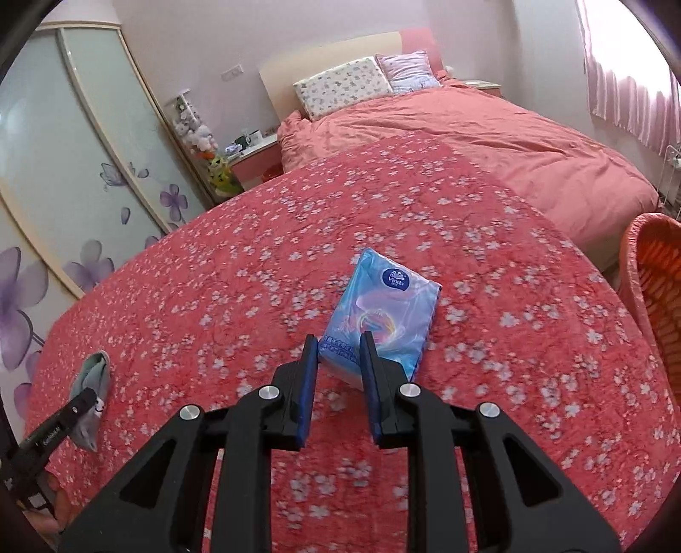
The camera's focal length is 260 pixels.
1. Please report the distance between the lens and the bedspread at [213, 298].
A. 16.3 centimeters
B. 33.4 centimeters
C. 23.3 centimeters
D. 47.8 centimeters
C
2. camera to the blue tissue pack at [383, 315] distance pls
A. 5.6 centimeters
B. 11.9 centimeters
B
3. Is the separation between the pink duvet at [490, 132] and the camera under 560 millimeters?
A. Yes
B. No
B
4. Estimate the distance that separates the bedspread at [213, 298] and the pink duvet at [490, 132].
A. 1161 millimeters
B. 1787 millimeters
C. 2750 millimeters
A
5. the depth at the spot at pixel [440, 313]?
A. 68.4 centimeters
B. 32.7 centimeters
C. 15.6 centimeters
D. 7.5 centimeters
C
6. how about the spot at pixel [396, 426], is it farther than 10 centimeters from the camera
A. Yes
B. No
B
